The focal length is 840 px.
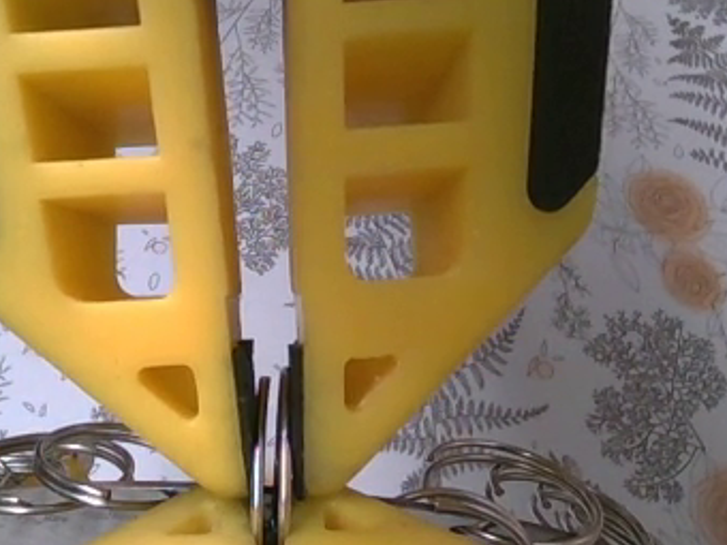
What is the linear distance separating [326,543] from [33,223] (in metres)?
0.040

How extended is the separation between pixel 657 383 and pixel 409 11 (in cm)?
32.3

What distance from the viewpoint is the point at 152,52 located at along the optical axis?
0.072 m

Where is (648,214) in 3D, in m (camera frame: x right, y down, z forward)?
(0.134, -0.028, 0.413)

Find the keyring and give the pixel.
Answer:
[261, 462]

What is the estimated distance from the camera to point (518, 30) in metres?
0.077

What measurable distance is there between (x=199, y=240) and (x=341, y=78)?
20mm

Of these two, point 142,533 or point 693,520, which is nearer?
point 142,533

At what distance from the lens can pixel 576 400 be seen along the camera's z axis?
0.356 meters

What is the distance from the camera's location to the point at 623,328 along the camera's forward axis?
37.8 cm

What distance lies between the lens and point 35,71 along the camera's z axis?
71 mm

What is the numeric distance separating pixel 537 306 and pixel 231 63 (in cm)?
18.8

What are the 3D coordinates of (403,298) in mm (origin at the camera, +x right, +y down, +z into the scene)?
(4, 2, 83)

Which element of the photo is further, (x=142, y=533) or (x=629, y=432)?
(x=629, y=432)

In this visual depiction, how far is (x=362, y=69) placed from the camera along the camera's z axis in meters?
0.080

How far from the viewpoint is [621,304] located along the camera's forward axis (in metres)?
0.384

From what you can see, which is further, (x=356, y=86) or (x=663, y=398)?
(x=663, y=398)

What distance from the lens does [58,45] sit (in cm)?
7.1
